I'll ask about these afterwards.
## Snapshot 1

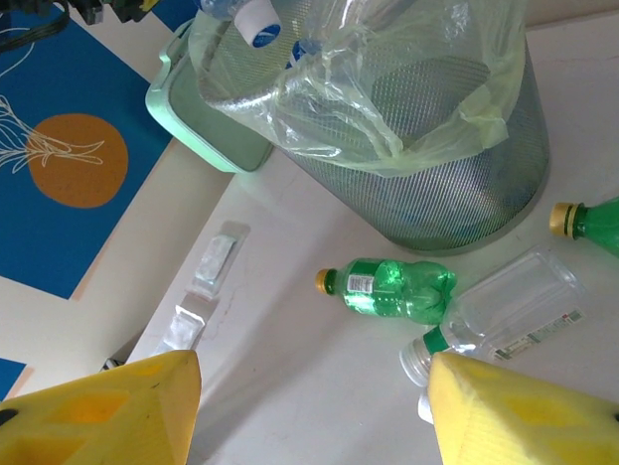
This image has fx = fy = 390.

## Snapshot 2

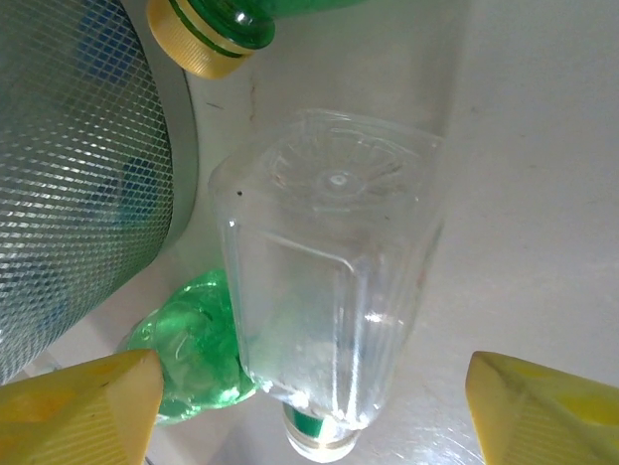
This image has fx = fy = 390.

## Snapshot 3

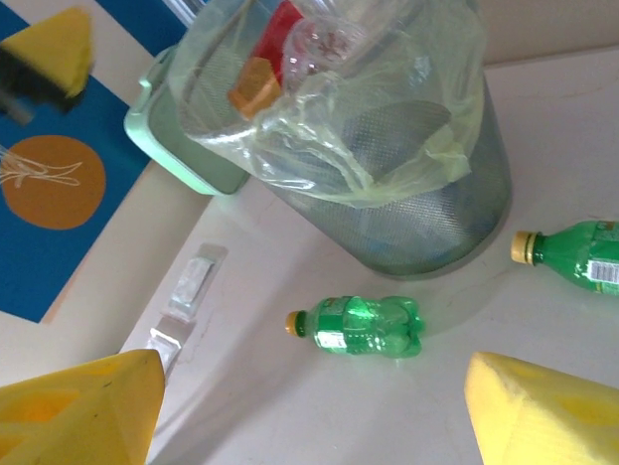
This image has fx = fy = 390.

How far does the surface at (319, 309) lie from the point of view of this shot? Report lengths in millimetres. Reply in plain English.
Its depth is about 429 millimeters.
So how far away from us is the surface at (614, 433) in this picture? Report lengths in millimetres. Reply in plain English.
Approximately 61 millimeters.
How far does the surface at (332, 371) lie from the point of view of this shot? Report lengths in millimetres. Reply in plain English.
It's roughly 448 millimeters from the lens.
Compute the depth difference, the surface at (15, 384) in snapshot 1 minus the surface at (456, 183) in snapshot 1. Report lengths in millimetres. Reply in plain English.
Estimated 337 millimeters.
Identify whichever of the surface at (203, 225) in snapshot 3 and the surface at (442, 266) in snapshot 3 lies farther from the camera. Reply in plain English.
the surface at (203, 225) in snapshot 3
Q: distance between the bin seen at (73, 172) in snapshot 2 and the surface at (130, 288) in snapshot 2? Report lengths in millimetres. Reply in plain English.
That's roughly 167 millimeters.
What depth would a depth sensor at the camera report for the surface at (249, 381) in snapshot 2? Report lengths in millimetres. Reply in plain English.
Roughly 180 millimeters from the viewpoint.
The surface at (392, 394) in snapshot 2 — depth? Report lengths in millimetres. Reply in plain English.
Depth: 197 millimeters.
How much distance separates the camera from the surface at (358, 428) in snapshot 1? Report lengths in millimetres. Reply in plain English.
Around 396 millimeters.
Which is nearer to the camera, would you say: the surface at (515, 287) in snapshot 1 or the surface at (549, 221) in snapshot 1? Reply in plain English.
That's the surface at (515, 287) in snapshot 1.
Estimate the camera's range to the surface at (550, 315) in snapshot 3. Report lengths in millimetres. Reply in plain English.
Close to 352 millimeters.
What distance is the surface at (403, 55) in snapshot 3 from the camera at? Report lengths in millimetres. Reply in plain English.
221 millimeters, roughly.
